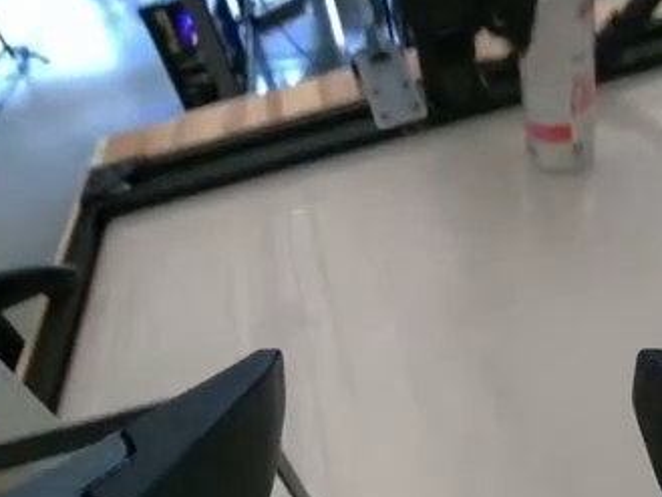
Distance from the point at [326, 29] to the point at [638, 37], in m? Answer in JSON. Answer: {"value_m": 2.08}
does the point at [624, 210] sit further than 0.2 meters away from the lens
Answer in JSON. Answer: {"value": true}
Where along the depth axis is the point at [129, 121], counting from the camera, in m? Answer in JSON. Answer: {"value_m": 2.69}
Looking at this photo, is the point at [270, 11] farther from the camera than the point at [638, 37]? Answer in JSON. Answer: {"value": true}
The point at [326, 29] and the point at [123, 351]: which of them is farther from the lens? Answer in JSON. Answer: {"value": "point at [326, 29]"}
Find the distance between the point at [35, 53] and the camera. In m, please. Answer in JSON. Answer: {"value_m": 3.60}
